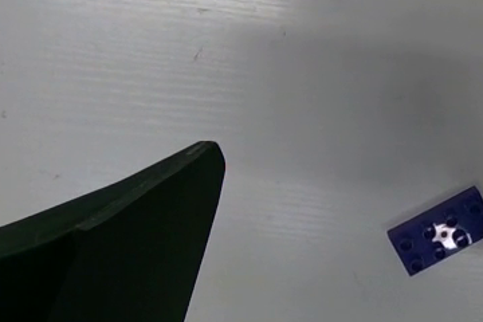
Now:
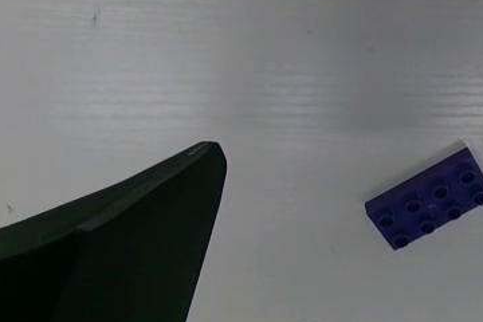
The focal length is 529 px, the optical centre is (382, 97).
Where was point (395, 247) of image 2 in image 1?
[411, 272]
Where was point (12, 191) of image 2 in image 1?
hidden
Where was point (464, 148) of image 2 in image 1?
[473, 186]
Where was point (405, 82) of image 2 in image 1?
[427, 125]
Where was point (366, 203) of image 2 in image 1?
[389, 231]
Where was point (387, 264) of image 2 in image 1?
[402, 293]
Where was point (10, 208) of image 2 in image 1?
hidden
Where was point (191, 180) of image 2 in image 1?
on the gripper
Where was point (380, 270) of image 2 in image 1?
[396, 298]
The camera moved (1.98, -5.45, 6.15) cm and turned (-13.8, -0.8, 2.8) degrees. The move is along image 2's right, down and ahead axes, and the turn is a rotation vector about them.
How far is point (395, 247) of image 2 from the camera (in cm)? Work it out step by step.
Match in image 1: (411, 272)
Lens distortion: small
With the camera's turn undone = (411, 272) rotated by (13.8, 0.8, -2.8) degrees = (422, 137)
Shift in y = 137 − 247 = -110 px
Pixels from centre = 137 − 97 = 40 px
Depth = (focal length × move down − pixels from centre × move ahead) ÷ shift = (529 × (-5.45) − 40 × 6.15) ÷ (-110) = (-2883.05 − 246) ÷ (-110) = -3129.05 ÷ (-110) = 28.4 cm
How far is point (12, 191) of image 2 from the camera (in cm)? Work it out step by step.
Match in image 1: hidden, so can't triangulate
Depth ≈ 24.8 cm
